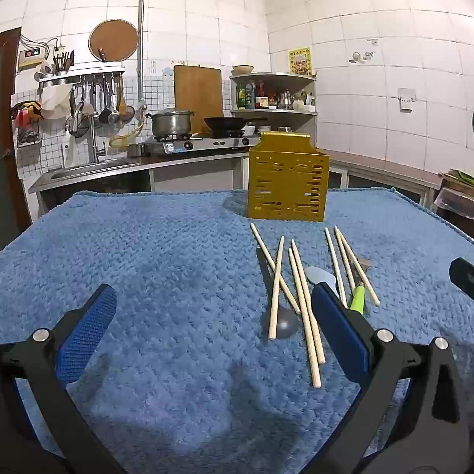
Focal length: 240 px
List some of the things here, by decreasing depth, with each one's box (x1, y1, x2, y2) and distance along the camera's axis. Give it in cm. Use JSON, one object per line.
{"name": "rectangular wooden cutting board", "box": [174, 65, 223, 134], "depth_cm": 168.2}
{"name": "black frying pan", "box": [204, 117, 268, 132], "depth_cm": 150.6}
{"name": "gas stove", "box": [128, 135, 261, 156], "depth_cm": 137.0}
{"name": "silver cooking pot", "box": [146, 108, 194, 137], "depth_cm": 129.0}
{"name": "black ladle", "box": [99, 77, 111, 124], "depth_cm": 129.0}
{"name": "round wooden cutting board", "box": [89, 19, 139, 62], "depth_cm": 120.2}
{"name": "yellow utensil holder", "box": [248, 132, 329, 221], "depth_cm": 40.9}
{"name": "black ladle", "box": [256, 247, 300, 339], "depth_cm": 20.2}
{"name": "wooden chopstick", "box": [268, 236, 284, 339], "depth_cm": 18.2}
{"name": "wooden chopstick", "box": [289, 248, 322, 388], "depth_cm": 16.2}
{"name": "wooden chopstick", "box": [291, 239, 325, 364], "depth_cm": 16.1}

